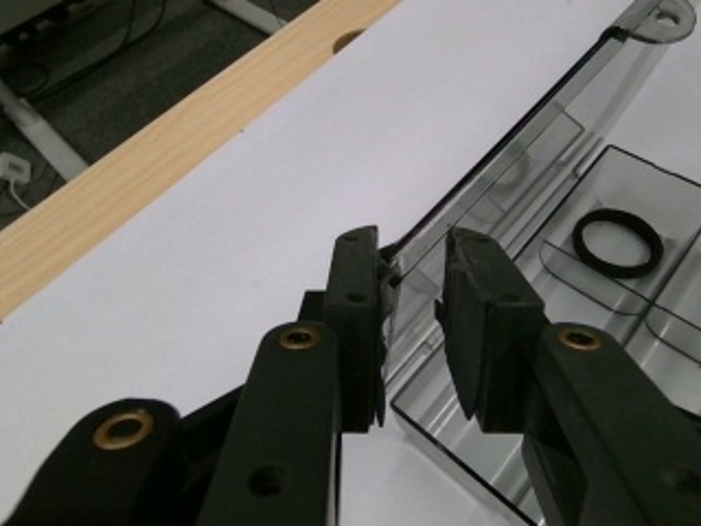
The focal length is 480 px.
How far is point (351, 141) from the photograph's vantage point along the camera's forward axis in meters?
0.338

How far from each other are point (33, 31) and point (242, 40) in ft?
2.433

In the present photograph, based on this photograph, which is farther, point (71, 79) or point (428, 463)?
point (71, 79)

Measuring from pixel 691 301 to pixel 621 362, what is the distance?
8.79 inches

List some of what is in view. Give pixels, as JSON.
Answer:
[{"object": "ring", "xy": [616, 242]}, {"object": "lid", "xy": [526, 132]}]

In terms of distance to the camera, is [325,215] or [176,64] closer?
[325,215]

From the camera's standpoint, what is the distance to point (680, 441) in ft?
0.172

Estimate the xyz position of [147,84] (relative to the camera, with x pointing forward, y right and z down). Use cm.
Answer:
(147.8, -61.4, -54.3)

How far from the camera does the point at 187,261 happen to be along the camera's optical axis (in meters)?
0.305

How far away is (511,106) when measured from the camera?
33.3cm

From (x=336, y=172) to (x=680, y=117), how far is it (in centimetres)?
23.5

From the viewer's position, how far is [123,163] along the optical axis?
392 millimetres

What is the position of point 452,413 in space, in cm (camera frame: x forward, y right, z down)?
(23.0, 5.0, 7.3)

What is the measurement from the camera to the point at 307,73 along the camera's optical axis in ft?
1.379

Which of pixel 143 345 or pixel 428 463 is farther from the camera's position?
pixel 143 345

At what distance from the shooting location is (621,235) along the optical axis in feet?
0.865

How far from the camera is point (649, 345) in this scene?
0.231 m

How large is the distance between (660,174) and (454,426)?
0.543 ft
